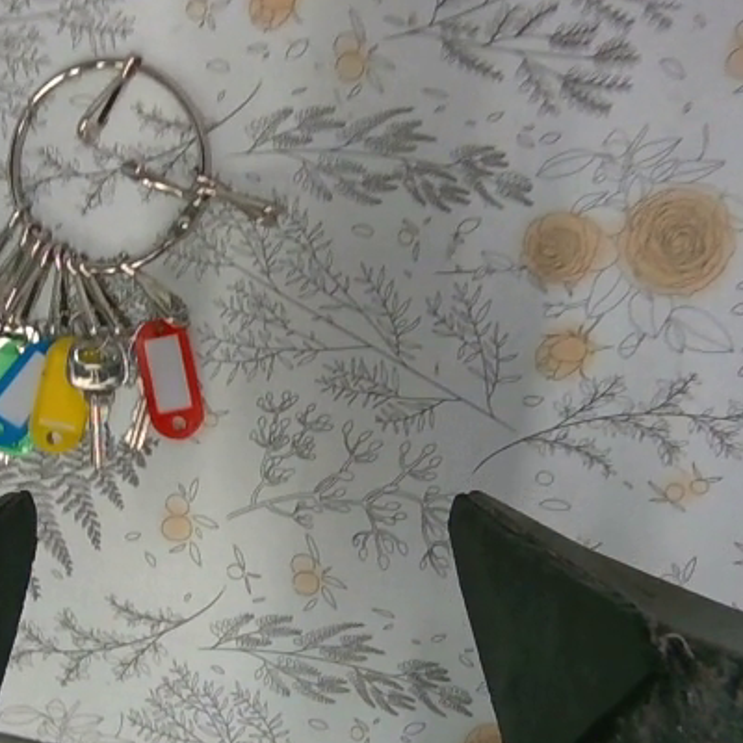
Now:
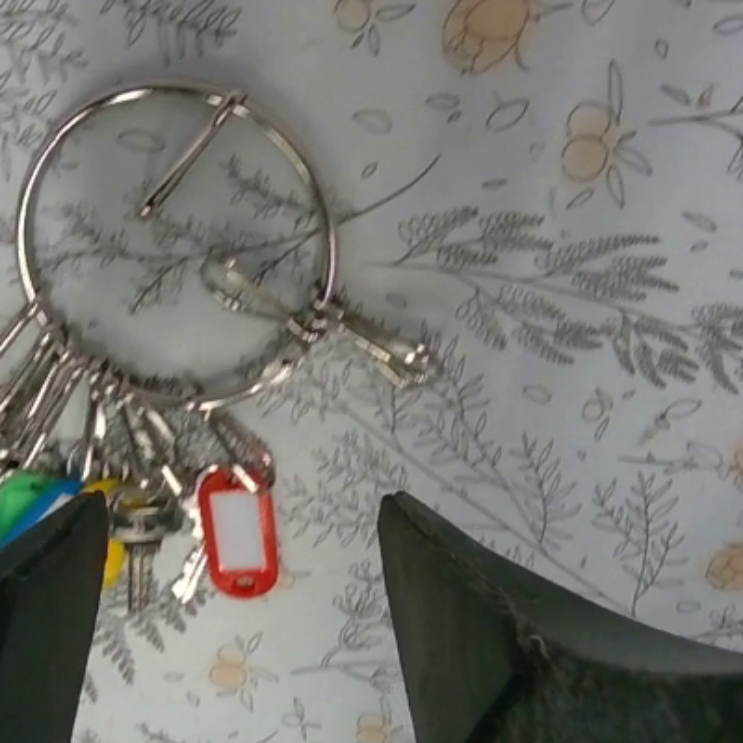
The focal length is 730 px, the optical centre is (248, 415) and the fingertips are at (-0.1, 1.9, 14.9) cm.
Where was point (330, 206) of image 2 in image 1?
[200, 120]
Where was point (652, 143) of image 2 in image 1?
[390, 50]
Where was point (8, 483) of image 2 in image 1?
[0, 351]
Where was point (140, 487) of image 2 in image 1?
[94, 342]
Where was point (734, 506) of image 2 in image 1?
[535, 300]
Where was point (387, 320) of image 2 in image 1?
[250, 191]
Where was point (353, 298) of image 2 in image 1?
[225, 179]
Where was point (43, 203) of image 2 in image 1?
[26, 148]
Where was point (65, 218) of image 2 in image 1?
[40, 156]
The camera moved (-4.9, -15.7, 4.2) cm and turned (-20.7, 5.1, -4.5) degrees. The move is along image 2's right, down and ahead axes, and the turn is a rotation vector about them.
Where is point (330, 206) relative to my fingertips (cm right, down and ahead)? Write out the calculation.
In image 1: (200, 120)
Lens distortion: small
With the camera's turn undone = (200, 120) rotated by (20.7, -5.1, 4.5) degrees = (154, -271)
Parallax in y = -271 - 206 = -477 px
Pixels from centre = -271 - 415 = -686 px
Depth = (focal length * move down - pixels from centre * move ahead) / parallax = (730 * (-15.7) - (-686) * 4.2) / (-477) = (-11461 - (-2881.2)) / (-477) = -8579.8 / (-477) = 18.0 cm
Right of the camera = (x - centre x) * depth / focal length = (330 - 248) * 18.0 / 730 = 2.0 cm
Down from the camera = (y - centre y) * depth / focal length = (206 - 415) * 18.0 / 730 = -5.2 cm
From the fingertips = (right, down, depth) - fingertips = (2.0, -5.2, 18.0) - (-0.1, 1.9, 14.9) = (2.1, -7.1, 3.1) cm
If I closed now, would that point be between the fingertips? no
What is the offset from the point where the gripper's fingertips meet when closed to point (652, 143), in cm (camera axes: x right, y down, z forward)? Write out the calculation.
In image 1: (390, 50)
Lens distortion: small
With the camera's turn undone = (390, 50) rotated by (20.7, -5.1, 4.5) degrees = (405, -347)
Parallax in y = -347 - 143 = -490 px
Pixels from centre = -347 - 415 = -762 px
Depth = (focal length * move down - pixels from centre * move ahead) / parallax = (730 * (-15.7) - (-762) * 4.2) / (-490) = (-11461 - (-3200.4)) / (-490) = -8260.6 / (-490) = 16.9 cm
Right of the camera: about 9.5 cm
Down from the camera: about -6.4 cm
From the fingertips = (right, down, depth) - fingertips = (9.5, -6.4, 16.9) - (-0.1, 1.9, 14.9) = (9.6, -8.3, 2.0) cm
If I closed now, would that point be between the fingertips? no
